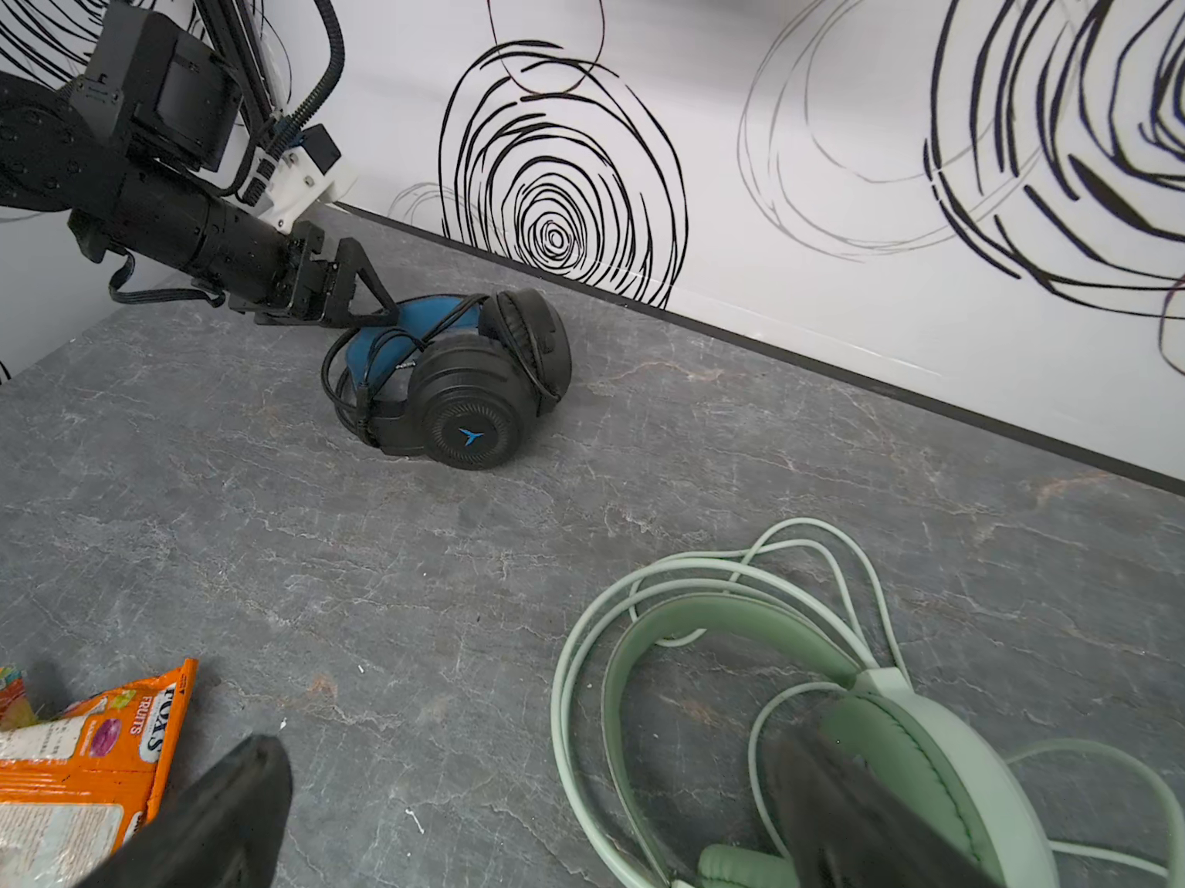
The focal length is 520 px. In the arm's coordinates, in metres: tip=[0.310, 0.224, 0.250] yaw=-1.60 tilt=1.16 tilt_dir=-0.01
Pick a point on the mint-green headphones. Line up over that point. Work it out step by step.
Mint-green headphones: pixel (945, 745)
Going straight down, the gripper lands at: (536, 865)
Offset right in the picture ≈ 0.177 m
Offset up in the picture ≈ 0.031 m
Picture right, in the arm's axes = (cos(yaw), sin(yaw)) = (cos(-1.60), sin(-1.60)) = (-0.029, -1.000)
Picture up, in the arm's axes = (-sin(yaw), cos(yaw)) = (1.000, -0.029)
Move = offset right × picture right + offset up × picture up = 0.177 × (-0.029, -1.000) + 0.031 × (1.000, -0.029) = (0.026, -0.178) m
Target = tip + move = (0.310, 0.224) + (0.026, -0.178) = (0.336, 0.046) m
Distance to move = √(0.026² + (-0.178)²) = 0.180 m
Already lined up (within 0.02 m)? 0.180 ≥ 0.02, so no
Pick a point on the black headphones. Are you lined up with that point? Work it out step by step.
Black headphones: pixel (472, 402)
Going straight down, the gripper lands at: (536, 865)
Offset right in the picture ≈ -0.042 m
Offset up in the picture ≈ 0.243 m
Picture right, in the arm's axes = (cos(yaw), sin(yaw)) = (cos(-1.60), sin(-1.60)) = (-0.029, -1.000)
Picture up, in the arm's axes = (-sin(yaw), cos(yaw)) = (1.000, -0.029)
Move = offset right × picture right + offset up × picture up = -0.042 × (-0.029, -1.000) + 0.243 × (1.000, -0.029) = (0.244, 0.035) m
Target = tip + move = (0.310, 0.224) + (0.244, 0.035) = (0.554, 0.259) m
Distance to move = √(0.244² + 0.035²) = 0.246 m
Lined up (within 0.02 m)? 0.246 ≥ 0.02, so no
